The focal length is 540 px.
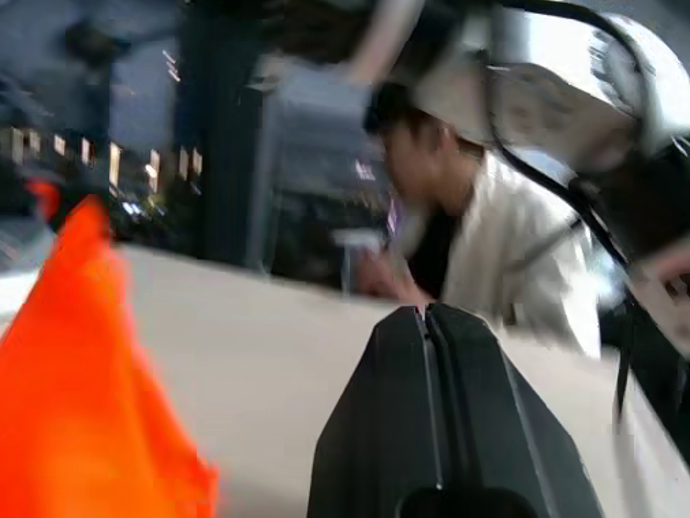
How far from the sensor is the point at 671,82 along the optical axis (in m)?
0.23

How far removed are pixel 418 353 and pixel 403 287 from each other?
31.76 inches

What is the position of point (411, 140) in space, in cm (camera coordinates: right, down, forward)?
(10.9, -19.2, 88.0)

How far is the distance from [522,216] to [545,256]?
0.07m

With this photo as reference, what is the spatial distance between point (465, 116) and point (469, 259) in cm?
63.2

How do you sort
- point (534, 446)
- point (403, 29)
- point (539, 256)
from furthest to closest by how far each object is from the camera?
point (539, 256)
point (403, 29)
point (534, 446)

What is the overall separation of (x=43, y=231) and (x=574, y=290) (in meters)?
0.71

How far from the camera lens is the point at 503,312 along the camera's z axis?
854 mm

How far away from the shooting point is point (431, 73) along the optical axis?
241mm

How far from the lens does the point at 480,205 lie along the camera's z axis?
0.87m

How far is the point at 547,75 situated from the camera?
0.23 m

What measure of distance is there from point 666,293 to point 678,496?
20.4 cm

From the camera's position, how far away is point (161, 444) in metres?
0.25

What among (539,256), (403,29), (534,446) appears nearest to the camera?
(534,446)

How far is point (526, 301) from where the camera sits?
828mm

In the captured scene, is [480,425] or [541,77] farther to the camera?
[541,77]

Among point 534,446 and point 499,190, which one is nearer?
point 534,446

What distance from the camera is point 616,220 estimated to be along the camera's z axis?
0.25m

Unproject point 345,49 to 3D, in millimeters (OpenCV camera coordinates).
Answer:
(0, -89, 233)

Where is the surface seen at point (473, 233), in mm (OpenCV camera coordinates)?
(208, -42, 868)

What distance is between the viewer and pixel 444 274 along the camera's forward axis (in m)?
0.90

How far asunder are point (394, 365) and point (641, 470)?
1.322 ft
